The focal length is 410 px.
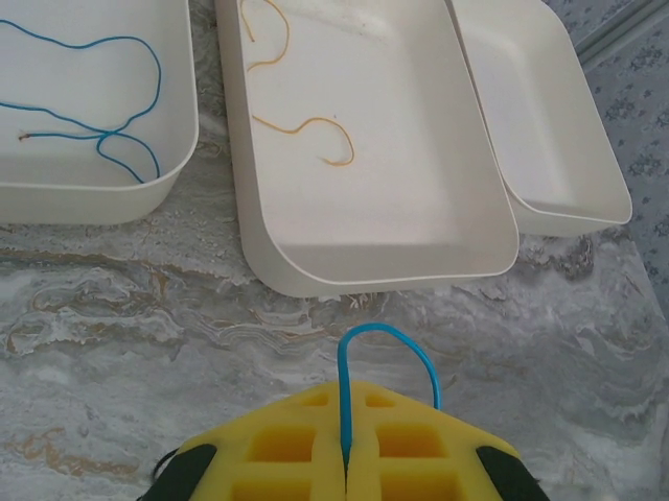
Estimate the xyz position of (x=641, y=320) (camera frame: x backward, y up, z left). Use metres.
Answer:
(-0.593, -0.102, -0.441)

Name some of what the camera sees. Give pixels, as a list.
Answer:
- yellow-tan cable (325,119)
- blue cable (369,327)

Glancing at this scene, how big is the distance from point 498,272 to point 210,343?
24.2 cm

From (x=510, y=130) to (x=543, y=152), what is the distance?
0.069 metres

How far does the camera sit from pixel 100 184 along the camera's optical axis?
0.950ft

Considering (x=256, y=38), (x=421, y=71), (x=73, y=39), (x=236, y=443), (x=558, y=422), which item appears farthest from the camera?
(x=421, y=71)

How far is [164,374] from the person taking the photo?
274mm

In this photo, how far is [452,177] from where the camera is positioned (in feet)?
1.479

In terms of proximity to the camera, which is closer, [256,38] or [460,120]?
[256,38]

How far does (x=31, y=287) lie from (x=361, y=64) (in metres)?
0.389

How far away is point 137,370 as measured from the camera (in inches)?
10.52

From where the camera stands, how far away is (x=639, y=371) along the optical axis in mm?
546

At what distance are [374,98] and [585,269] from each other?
376mm

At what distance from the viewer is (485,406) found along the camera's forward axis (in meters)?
0.398

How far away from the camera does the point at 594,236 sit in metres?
0.606

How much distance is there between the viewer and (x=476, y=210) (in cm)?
42.4

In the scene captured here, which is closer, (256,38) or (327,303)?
(327,303)

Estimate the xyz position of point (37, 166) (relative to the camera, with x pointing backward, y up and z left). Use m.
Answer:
(-0.274, 0.057, 0.204)
